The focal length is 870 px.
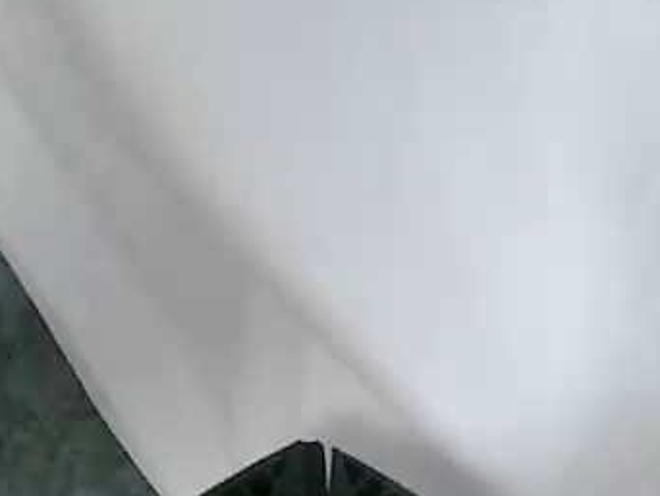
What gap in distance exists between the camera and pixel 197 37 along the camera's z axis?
13.9 centimetres

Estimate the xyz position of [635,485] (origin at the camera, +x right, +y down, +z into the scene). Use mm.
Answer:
(54, 42, 147)

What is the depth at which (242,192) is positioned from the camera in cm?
14.5

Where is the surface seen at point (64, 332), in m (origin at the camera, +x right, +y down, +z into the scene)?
(-0.045, 0.015, 0.151)

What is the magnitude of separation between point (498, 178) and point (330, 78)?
32 mm

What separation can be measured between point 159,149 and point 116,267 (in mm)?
21

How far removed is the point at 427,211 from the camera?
0.14 m

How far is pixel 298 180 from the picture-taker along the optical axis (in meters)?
0.14

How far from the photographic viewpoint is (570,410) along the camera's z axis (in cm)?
14.6

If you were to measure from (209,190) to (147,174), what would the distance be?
0.033ft

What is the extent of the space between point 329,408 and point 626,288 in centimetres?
5.5

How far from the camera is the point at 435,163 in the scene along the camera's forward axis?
14.3 centimetres

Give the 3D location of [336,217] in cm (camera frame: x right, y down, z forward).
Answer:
(0.1, -0.5, 14.5)

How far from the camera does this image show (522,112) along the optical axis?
0.14 meters

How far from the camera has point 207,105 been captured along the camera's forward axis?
0.464ft

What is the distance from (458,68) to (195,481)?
86 mm

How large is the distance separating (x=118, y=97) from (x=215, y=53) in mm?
17

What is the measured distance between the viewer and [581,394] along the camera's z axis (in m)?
0.15
